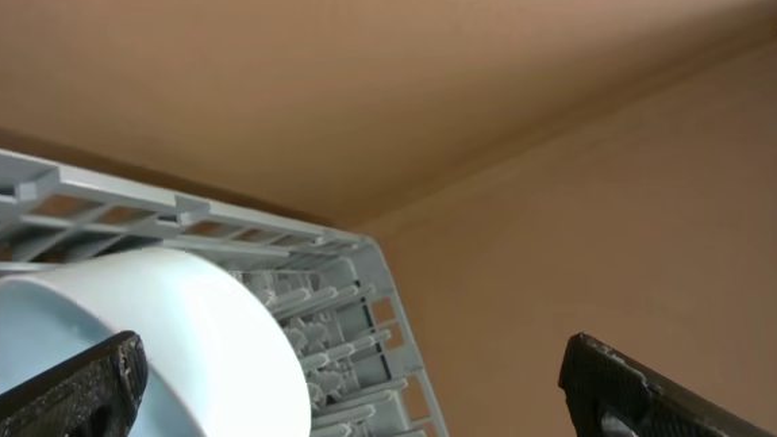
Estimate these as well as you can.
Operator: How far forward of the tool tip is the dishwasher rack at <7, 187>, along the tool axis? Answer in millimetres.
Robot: 93 mm.
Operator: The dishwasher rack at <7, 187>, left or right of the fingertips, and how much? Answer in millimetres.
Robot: 145 mm to the left.
